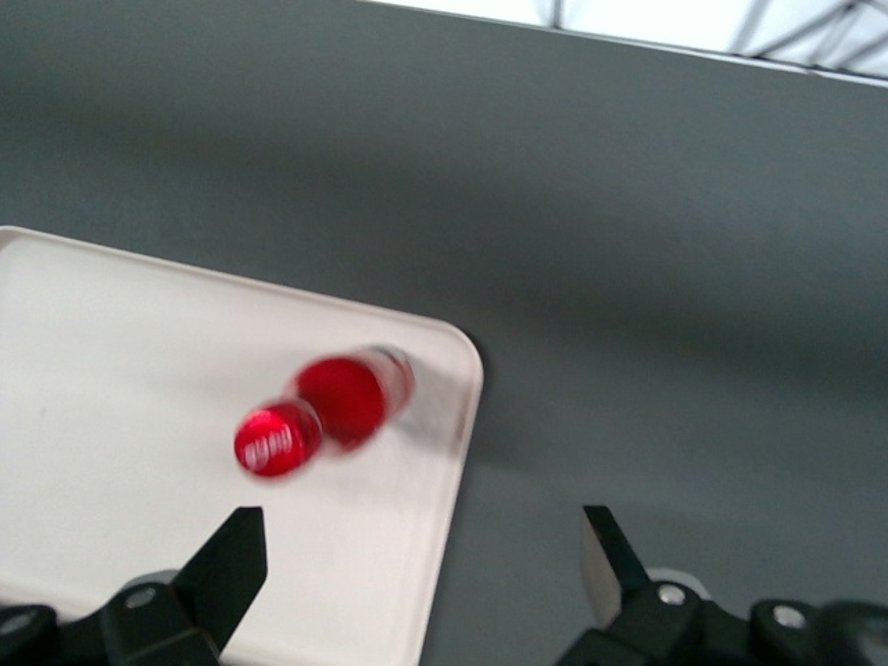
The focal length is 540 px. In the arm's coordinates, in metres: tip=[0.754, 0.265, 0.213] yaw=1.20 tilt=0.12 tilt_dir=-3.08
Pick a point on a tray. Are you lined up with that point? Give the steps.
Tray: pixel (136, 360)
Where the gripper would land: (454, 402)
Offset right in the image ≈ -0.235 m
Offset up in the image ≈ 0.032 m
Image right, in the arm's axes = (cos(yaw), sin(yaw)) = (cos(1.20), sin(1.20)) = (0.362, 0.932)
Image up, in the arm's axes = (-sin(yaw), cos(yaw)) = (-0.932, 0.362)
Move = offset right × image right + offset up × image up = -0.235 × (0.362, 0.932) + 0.032 × (-0.932, 0.362) = (-0.115, -0.207) m
New position = tip + move = (0.754, 0.265) + (-0.115, -0.207) = (0.639, 0.058) m
Length of the move = √((-0.115)² + (-0.207)²) = 0.237 m
Lined up (within 0.02 m)? 0.237 ≥ 0.02, so no
